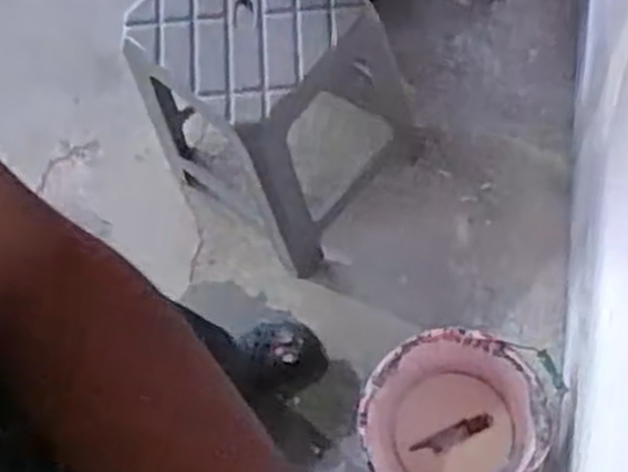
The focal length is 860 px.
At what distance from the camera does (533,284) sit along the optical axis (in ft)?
4.951

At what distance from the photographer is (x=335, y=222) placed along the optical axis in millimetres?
1607

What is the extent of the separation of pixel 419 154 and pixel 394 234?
0.522 feet

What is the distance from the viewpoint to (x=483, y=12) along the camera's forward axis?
5.497 ft

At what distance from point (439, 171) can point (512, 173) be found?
0.137 metres

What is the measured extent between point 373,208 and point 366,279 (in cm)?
14.2

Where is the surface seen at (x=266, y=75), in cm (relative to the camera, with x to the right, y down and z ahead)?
(-6.0, -21.4, 118.9)

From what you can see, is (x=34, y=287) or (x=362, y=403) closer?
(x=34, y=287)

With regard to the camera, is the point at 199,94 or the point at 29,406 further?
the point at 199,94

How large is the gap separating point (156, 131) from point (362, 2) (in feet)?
1.811

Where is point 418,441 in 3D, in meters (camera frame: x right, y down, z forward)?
(0.176, 0.346, 1.419)

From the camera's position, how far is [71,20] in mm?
1834

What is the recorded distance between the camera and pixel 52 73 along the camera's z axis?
5.772 feet

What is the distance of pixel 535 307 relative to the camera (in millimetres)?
1491

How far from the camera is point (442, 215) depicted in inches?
63.08

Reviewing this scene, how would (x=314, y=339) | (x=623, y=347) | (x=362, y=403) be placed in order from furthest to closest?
(x=314, y=339) > (x=362, y=403) > (x=623, y=347)

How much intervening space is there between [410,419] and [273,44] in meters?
0.645

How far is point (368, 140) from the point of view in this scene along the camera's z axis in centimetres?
164.7

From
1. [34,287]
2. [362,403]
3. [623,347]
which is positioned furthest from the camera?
[362,403]

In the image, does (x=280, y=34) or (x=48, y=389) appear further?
(x=280, y=34)

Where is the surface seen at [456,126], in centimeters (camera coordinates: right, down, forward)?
(27.3, -20.6, 162.2)

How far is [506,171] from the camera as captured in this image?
5.205ft

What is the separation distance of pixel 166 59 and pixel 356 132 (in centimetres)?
50.7
